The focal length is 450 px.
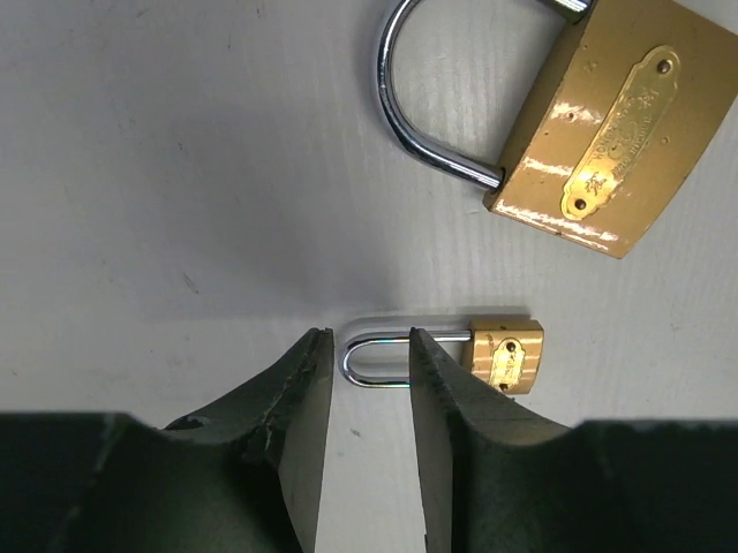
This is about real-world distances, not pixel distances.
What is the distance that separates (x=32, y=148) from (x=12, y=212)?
0.023 metres

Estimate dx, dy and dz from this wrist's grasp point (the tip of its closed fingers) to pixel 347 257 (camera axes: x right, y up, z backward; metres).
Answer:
(-0.007, 0.026, -0.004)

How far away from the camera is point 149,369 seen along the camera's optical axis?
16.7 centimetres

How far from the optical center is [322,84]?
0.420ft

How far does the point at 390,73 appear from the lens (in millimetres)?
123

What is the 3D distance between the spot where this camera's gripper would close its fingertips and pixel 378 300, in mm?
17

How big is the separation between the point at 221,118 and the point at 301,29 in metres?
0.033

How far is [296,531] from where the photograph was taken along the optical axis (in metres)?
0.082

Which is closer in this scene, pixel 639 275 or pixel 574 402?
pixel 639 275

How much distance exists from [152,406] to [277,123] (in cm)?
11.9

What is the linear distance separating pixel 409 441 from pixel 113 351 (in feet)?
0.401

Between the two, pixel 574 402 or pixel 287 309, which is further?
pixel 574 402

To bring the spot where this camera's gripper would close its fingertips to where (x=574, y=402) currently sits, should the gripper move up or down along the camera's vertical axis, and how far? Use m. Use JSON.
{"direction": "down", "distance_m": 0.034}

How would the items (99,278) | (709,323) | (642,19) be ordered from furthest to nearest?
1. (709,323)
2. (99,278)
3. (642,19)

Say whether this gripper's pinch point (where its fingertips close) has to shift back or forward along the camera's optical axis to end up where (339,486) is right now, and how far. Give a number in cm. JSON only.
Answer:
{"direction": "forward", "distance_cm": 5.4}

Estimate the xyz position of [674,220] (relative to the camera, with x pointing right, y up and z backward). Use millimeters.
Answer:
(106, 21, -156)

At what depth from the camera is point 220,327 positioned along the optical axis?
0.530ft

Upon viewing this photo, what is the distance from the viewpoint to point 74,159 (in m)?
0.132

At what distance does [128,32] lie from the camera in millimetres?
119

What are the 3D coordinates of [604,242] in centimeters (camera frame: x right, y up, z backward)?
(7.4, 1.2, -14.2)

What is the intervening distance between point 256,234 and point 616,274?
12.9 cm

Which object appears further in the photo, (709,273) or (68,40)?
(709,273)

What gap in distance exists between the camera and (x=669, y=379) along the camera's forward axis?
0.621 ft

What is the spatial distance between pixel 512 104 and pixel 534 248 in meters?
0.049

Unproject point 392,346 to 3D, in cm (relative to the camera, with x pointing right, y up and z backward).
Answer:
(0.9, -2.5, -17.1)

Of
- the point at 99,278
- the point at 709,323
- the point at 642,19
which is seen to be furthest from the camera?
the point at 709,323

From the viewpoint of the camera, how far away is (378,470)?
0.656 ft
